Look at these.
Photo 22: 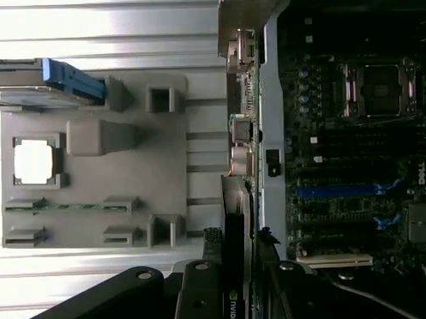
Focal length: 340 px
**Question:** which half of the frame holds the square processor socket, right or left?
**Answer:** right

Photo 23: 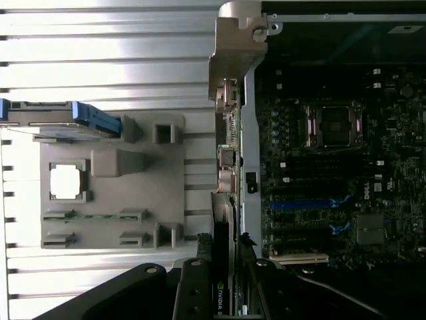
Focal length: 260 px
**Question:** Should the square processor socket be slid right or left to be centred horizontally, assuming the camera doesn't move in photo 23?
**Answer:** left

